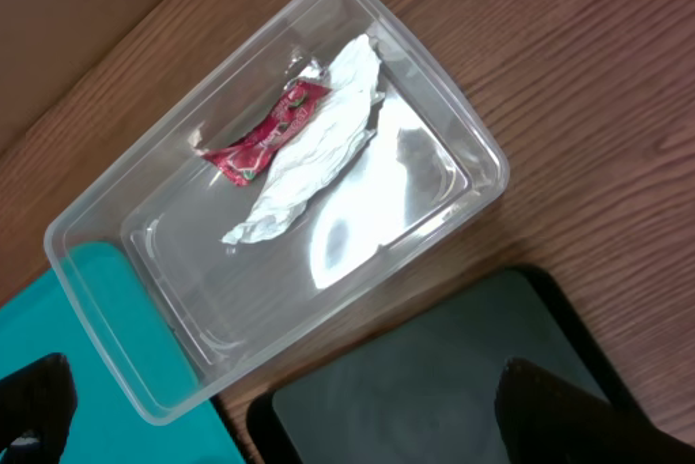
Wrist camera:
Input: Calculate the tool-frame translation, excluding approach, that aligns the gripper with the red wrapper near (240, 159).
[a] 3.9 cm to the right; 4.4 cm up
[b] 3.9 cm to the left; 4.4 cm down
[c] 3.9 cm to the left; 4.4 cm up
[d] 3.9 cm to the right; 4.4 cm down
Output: [b] 3.9 cm to the left; 4.4 cm down
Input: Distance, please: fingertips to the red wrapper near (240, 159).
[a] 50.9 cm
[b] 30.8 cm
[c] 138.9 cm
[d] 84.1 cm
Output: [b] 30.8 cm
